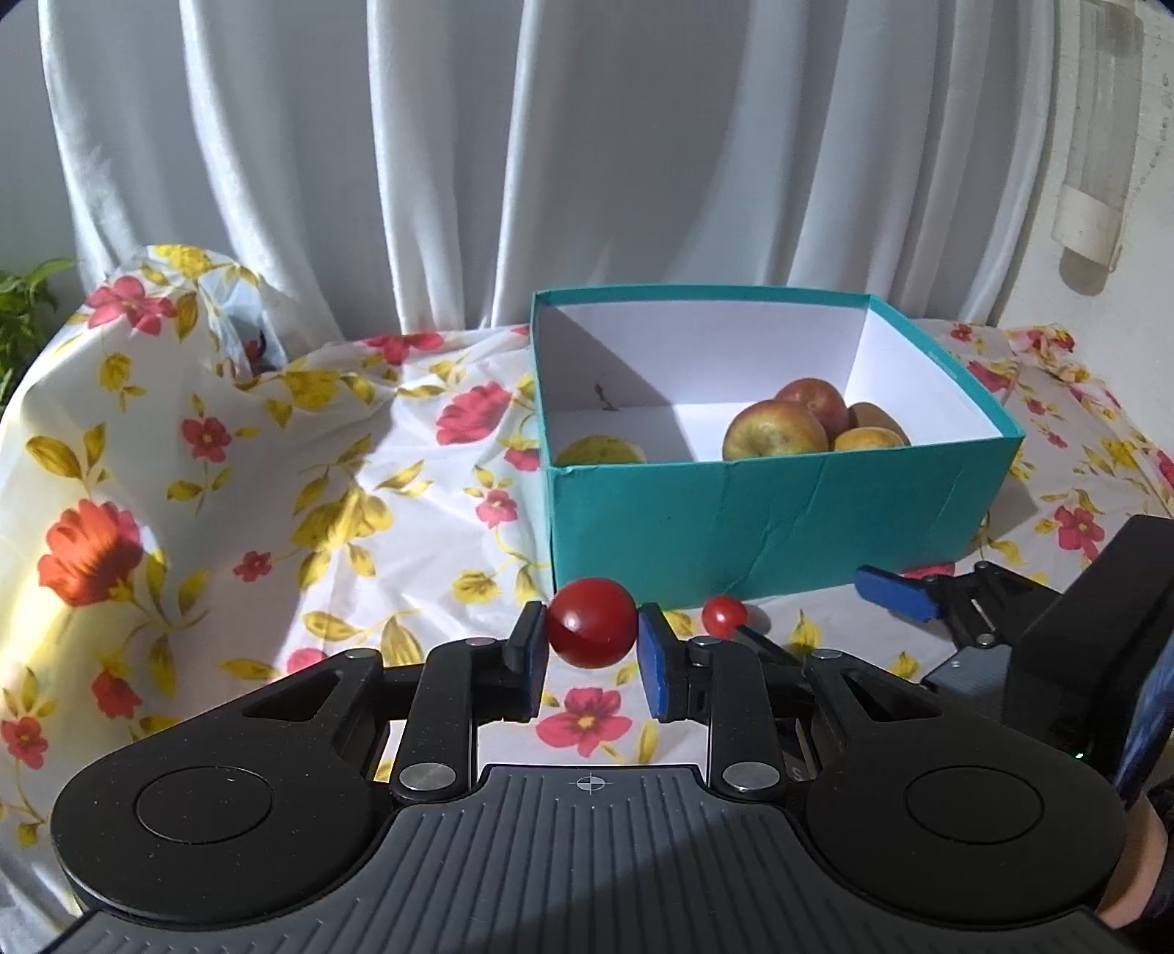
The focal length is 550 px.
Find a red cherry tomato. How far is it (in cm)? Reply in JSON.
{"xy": [593, 623], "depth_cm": 13.9}
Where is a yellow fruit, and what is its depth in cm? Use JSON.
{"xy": [600, 450], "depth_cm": 31.6}
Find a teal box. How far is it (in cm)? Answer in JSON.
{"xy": [771, 529], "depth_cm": 26.5}
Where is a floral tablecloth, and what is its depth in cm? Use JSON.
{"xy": [219, 478], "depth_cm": 35.5}
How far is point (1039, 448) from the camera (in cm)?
42.6
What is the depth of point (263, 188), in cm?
38.6
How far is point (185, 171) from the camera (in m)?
0.364
